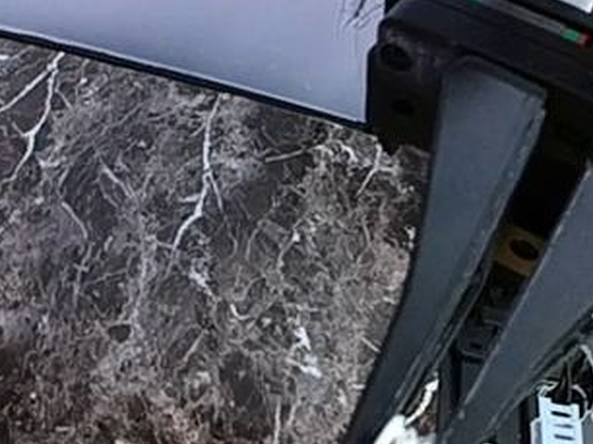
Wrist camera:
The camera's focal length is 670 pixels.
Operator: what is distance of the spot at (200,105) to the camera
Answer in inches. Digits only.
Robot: 25.1
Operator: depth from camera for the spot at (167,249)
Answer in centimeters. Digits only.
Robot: 52.1
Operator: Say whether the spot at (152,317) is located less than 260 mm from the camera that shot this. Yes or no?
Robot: No.
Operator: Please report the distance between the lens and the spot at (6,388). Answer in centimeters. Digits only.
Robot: 41.3
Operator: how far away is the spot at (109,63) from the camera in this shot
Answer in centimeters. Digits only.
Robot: 65.3
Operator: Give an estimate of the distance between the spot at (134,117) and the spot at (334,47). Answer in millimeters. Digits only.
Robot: 225
